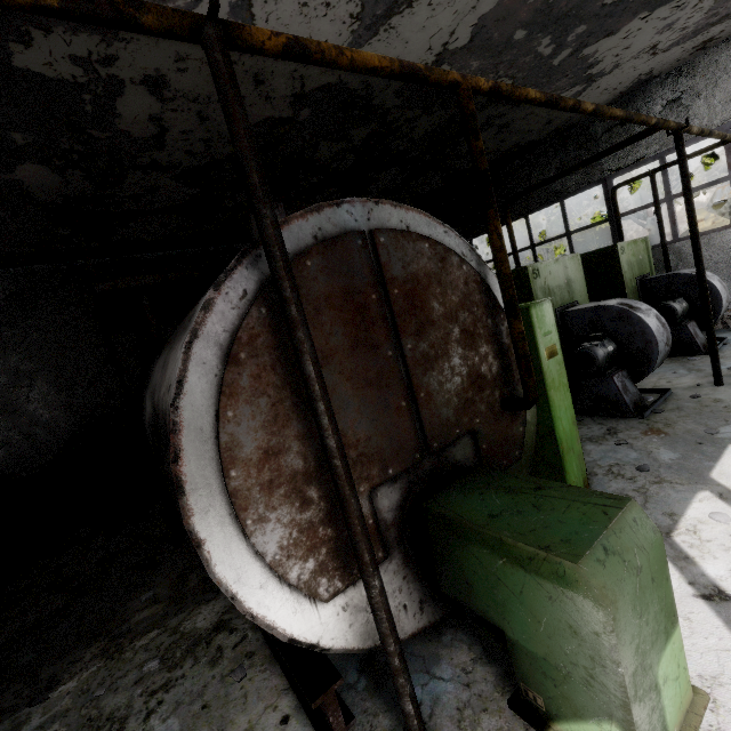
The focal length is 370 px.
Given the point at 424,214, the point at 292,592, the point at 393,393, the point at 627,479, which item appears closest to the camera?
the point at 292,592

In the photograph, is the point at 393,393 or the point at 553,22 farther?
the point at 553,22

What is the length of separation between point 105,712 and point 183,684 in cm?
70

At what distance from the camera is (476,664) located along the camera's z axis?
283cm

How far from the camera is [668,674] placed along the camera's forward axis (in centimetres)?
208

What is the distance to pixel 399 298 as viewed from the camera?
3.04m

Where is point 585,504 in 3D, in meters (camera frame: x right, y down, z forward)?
(1.37, 0.87, 2.28)

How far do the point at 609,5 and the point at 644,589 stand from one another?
9.04 meters

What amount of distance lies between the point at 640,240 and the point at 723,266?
2.32 m

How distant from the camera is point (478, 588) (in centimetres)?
250

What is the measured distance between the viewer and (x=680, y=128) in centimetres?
602

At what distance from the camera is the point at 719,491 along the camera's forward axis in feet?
13.0

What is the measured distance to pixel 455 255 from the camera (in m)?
3.44

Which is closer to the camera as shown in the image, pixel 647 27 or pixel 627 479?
pixel 627 479

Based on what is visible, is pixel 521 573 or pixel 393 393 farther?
pixel 393 393

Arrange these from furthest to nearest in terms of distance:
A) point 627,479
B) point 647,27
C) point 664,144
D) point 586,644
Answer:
point 664,144 > point 647,27 > point 627,479 > point 586,644

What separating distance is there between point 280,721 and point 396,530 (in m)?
1.68

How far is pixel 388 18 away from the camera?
17.5 ft

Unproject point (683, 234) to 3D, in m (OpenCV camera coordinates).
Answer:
(23.68, -9.73, 27.20)

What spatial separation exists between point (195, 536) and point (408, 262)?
2519mm

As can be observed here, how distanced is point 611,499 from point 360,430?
5.49ft

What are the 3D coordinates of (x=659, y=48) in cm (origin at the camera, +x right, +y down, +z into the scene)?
(660, -711, 820)

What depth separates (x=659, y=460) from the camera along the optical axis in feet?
15.8
